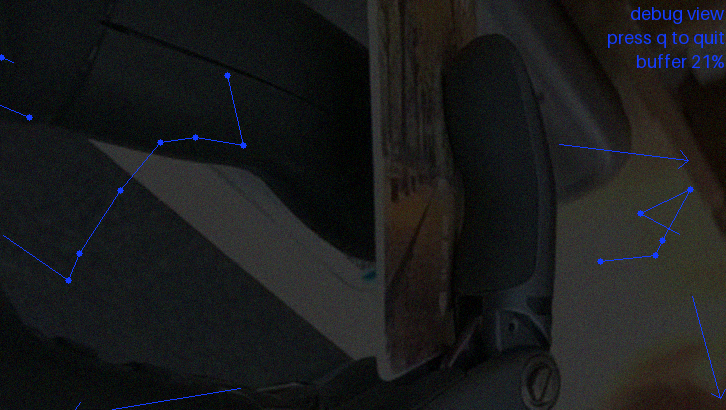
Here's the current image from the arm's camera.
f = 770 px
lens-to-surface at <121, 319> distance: 139 cm
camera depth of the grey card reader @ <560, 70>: 16 cm
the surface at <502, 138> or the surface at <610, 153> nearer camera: the surface at <502, 138>
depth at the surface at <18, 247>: 127 cm
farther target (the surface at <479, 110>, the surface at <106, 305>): the surface at <106, 305>
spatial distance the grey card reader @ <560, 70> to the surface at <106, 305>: 131 cm
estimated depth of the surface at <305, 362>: 145 cm
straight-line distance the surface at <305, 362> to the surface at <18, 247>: 52 cm
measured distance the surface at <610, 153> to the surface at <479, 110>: 6 cm
